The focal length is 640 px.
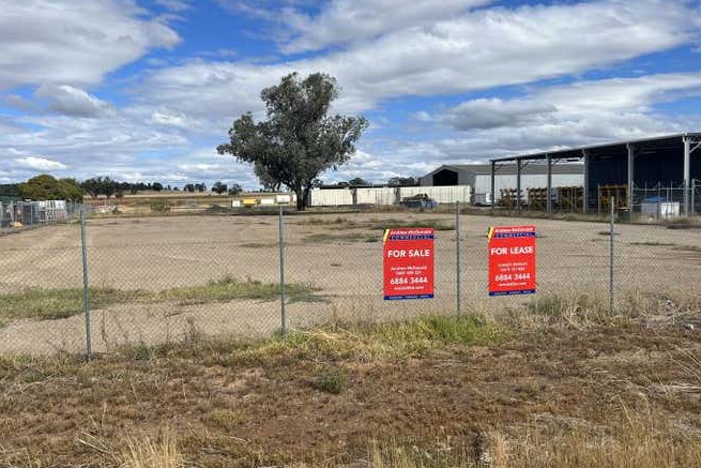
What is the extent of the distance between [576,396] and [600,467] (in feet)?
7.69

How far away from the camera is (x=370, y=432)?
5573 mm

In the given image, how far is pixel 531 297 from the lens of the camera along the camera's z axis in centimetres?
1238

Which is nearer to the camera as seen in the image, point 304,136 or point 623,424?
point 623,424

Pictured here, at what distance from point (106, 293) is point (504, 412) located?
10.5m

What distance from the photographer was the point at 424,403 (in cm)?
633

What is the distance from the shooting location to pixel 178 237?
3276 centimetres

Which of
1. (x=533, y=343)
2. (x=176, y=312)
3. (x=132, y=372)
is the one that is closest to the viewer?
(x=132, y=372)

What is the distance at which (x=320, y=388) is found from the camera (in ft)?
22.4

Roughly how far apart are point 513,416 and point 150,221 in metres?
52.5

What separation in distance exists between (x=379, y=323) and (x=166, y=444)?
517 cm

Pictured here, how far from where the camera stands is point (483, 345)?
8636 mm

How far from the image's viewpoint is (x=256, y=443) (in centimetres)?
533

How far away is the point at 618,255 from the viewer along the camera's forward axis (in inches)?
830

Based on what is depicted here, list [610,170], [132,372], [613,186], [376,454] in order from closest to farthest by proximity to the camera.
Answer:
1. [376,454]
2. [132,372]
3. [613,186]
4. [610,170]

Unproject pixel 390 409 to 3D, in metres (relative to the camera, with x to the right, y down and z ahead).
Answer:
(0.38, 1.68, 6.16)

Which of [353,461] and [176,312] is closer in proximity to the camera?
[353,461]

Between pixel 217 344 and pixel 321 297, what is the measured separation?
4.74 metres

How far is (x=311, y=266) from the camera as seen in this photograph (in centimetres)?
1960

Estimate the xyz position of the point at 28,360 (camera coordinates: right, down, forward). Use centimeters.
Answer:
(-398, 156, 785)

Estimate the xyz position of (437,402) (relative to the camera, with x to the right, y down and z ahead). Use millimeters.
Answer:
(859, 1666, 6374)

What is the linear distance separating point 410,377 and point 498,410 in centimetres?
136

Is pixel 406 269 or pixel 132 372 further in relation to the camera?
pixel 406 269
